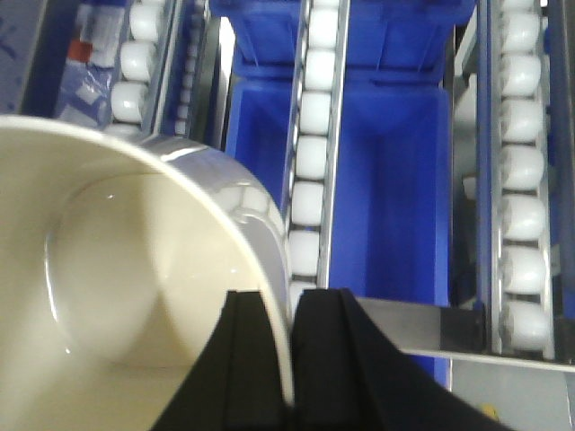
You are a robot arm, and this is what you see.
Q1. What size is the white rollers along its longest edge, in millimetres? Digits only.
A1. 32

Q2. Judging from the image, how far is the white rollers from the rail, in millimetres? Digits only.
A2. 149

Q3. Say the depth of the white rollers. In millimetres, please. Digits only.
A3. 336

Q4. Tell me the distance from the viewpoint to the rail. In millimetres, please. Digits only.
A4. 332

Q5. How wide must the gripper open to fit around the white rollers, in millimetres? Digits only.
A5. 22

